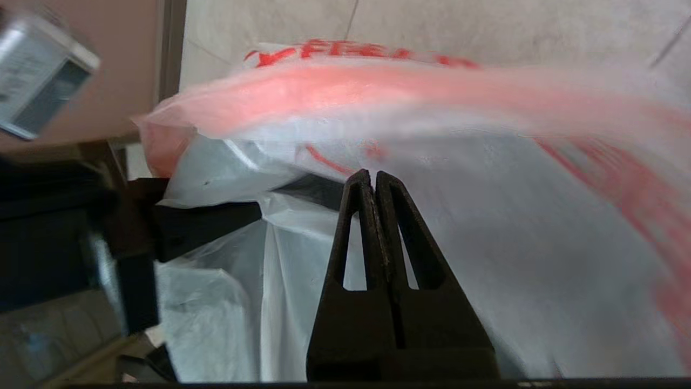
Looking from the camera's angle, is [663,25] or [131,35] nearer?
[663,25]

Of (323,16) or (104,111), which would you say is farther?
(104,111)

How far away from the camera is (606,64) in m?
0.315

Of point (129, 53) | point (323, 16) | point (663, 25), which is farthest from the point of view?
point (129, 53)

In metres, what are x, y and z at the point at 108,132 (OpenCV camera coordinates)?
(-0.407, -0.106, 0.589)

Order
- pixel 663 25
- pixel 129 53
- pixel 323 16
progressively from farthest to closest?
pixel 129 53 → pixel 323 16 → pixel 663 25

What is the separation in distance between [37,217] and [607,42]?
43.2cm

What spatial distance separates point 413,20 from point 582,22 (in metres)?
0.157

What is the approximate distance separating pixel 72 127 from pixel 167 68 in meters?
0.175

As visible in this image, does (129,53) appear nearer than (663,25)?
No

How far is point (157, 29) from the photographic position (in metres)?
0.557

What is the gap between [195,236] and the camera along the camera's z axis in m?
0.181

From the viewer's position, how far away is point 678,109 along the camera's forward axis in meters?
0.297

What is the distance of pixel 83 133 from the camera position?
0.552 meters

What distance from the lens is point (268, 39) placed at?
1.596ft

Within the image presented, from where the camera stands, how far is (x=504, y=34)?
333 millimetres

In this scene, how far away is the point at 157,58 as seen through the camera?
22.89 inches

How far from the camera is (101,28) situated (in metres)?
0.496

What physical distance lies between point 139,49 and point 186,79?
0.083 meters

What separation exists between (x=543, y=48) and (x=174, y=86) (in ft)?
1.925

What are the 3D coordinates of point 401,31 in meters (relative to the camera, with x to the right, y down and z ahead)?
(0.061, -0.180, 0.380)

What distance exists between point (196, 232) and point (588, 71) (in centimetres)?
36.3

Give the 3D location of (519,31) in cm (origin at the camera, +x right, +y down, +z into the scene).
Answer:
(16.7, -15.6, 33.0)
